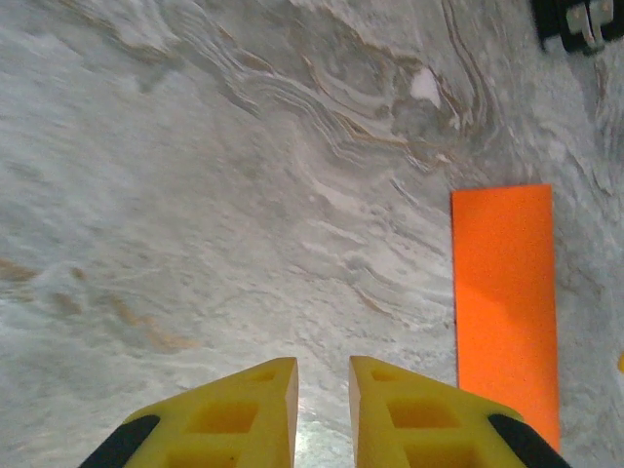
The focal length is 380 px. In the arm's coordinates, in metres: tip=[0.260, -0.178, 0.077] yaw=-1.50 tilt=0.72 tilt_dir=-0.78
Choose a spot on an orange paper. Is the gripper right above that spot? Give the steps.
Orange paper: at (503, 244)
Spot straight below the gripper: (231, 326)
Offset right in the image ≈ 0.167 m
Offset up in the image ≈ 0.028 m
Image right, in the arm's axes = (cos(yaw), sin(yaw)) = (cos(-1.50), sin(-1.50)) = (0.071, -0.997)
Image up, in the arm's axes = (-sin(yaw), cos(yaw)) = (0.997, 0.071)
Move = offset right × image right + offset up × image up = 0.167 × (0.071, -0.997) + 0.028 × (0.997, 0.071) = (0.040, -0.165) m
Goal = tip + move = (0.260, -0.178) + (0.040, -0.165) = (0.300, -0.343) m
Distance to move = √(0.040² + (-0.165)²) = 0.170 m
Lined up (within 0.02 m)? 0.170 ≥ 0.02, so no
